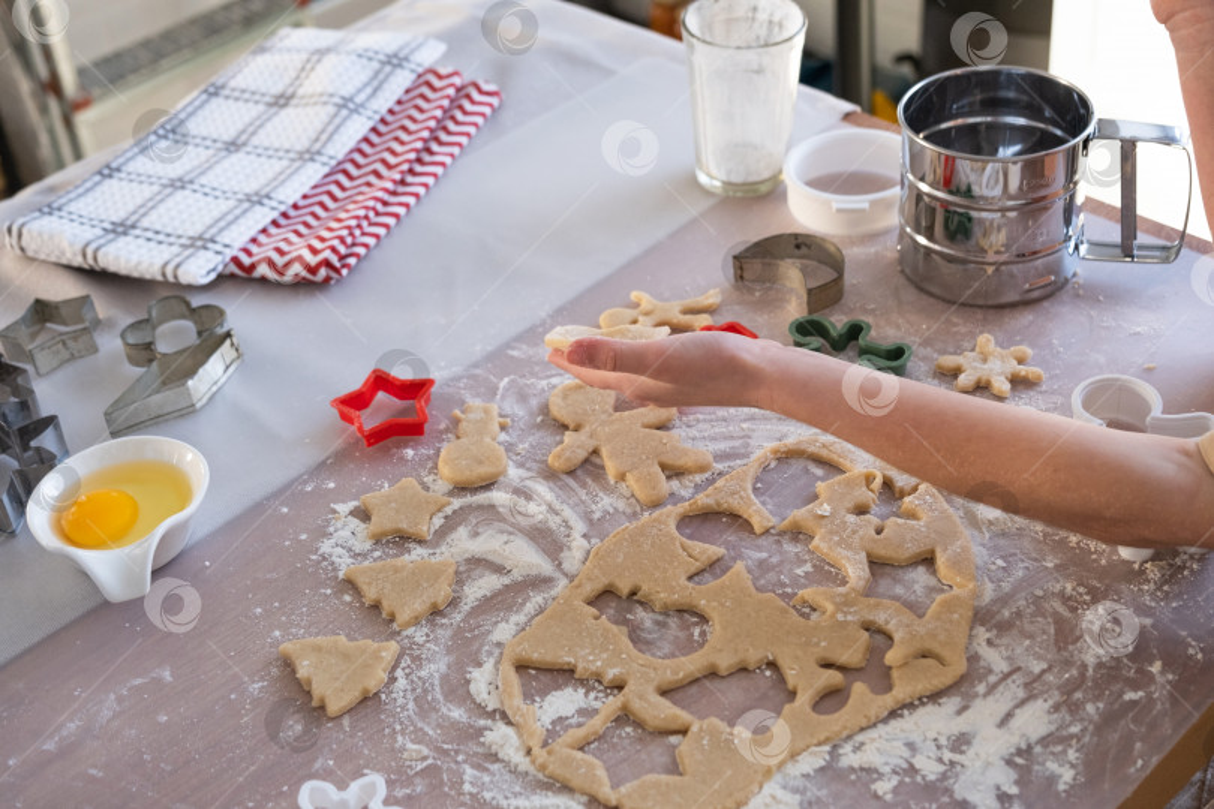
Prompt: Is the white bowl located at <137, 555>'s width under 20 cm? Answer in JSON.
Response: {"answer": true}

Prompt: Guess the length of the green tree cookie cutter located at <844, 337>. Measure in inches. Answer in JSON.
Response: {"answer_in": 3.0}

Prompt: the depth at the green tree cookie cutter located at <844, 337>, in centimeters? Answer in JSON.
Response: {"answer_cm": 113.3}

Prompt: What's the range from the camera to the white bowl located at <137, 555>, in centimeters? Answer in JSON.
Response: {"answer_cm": 101.6}

